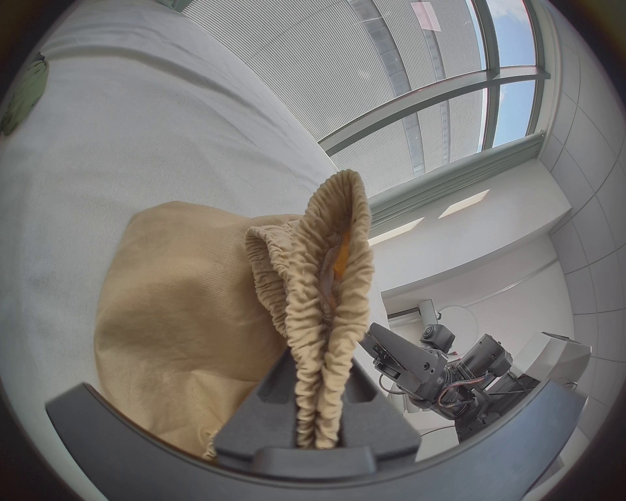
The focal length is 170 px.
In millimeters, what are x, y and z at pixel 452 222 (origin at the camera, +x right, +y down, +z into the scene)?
(1553, -314, 1546)

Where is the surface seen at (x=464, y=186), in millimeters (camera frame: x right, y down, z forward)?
(1676, -713, 1410)

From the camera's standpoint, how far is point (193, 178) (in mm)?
196

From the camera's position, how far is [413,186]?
1.430 m

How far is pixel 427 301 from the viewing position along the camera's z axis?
1711mm

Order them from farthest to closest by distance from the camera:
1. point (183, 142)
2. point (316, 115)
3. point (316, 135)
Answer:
point (316, 135) → point (316, 115) → point (183, 142)

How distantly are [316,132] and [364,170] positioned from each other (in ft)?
1.655

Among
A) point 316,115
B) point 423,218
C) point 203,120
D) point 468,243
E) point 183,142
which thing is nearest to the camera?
point 183,142

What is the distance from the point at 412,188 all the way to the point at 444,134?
0.581 meters

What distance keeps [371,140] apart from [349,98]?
346 millimetres

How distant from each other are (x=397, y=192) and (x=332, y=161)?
730 mm

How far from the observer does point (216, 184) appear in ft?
0.750

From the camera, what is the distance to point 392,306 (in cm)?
209.8

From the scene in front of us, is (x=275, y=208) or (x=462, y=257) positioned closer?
(x=275, y=208)

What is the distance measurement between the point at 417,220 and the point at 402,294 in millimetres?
940

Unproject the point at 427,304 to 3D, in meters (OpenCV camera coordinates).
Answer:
(1.346, 0.628, 1.703)

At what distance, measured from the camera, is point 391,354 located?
0.414ft

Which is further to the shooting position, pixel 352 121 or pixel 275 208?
pixel 352 121

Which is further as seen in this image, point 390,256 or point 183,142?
point 390,256

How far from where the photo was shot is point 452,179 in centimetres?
131.9

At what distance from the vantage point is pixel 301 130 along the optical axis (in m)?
0.791

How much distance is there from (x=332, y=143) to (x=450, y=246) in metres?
1.585

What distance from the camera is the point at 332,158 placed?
1204mm
